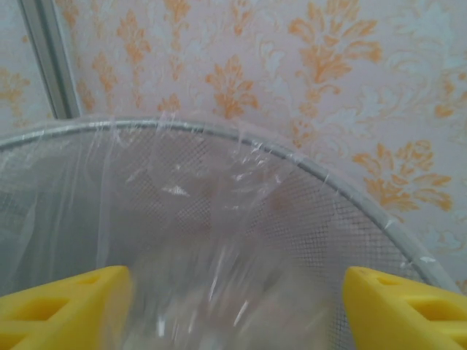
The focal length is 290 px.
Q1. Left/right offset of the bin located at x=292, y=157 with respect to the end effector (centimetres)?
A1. 3.5 cm right

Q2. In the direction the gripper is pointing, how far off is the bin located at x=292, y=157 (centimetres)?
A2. 10.0 cm

